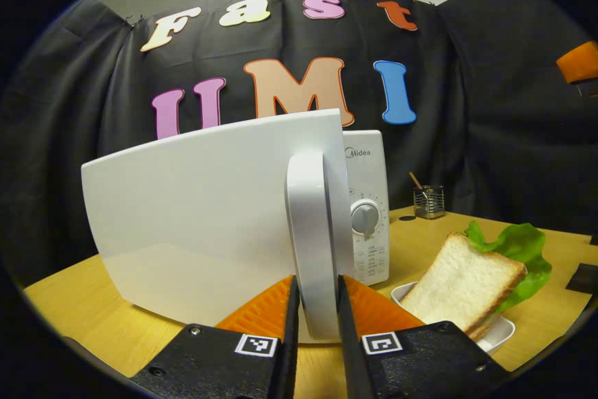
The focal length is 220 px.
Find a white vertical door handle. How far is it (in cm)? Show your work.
Position in the image: (310, 232)
Endpoints: (292, 248), (332, 244)
Size in pixels = √((332 − 292)² + (248 − 244)²) = 40 px
Actual size ≈ 2.0 cm
Distance = focal length × actual size ÷ size in pixels = 220 × 2.0 ÷ 40 = 11.0 cm
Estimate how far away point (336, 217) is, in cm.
13.3
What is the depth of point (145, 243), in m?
0.137
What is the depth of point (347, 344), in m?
0.061
